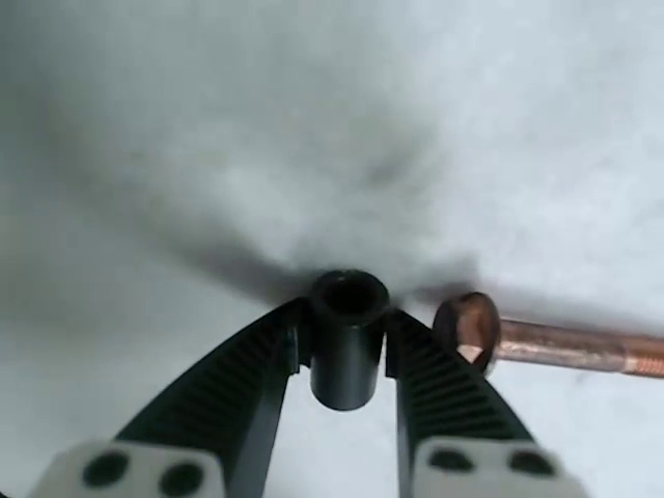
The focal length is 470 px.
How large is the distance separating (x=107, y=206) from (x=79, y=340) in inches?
2.12

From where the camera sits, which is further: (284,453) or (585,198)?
(284,453)

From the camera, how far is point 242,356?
0.338ft

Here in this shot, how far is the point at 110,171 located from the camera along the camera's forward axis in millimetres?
104

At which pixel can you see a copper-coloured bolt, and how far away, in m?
[565, 348], 0.121 m

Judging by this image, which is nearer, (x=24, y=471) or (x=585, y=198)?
(x=585, y=198)

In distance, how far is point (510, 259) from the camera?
118 millimetres

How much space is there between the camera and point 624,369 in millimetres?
124

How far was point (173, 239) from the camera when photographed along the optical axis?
11.6 centimetres

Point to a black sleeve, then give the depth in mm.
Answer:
[348, 358], 117 mm

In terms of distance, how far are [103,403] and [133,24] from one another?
128 millimetres

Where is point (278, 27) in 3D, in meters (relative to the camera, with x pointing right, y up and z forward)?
(-0.011, 0.040, 0.085)

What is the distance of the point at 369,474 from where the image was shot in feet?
0.58

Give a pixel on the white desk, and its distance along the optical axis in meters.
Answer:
(208, 125), 0.097 meters

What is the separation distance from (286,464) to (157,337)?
72mm

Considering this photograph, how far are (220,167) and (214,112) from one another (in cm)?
1.3

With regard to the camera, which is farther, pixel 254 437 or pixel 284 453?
pixel 284 453

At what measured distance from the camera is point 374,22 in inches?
3.33

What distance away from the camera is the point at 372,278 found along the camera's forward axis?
0.392 feet

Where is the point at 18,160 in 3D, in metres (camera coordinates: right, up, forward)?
(-0.071, 0.020, 0.103)
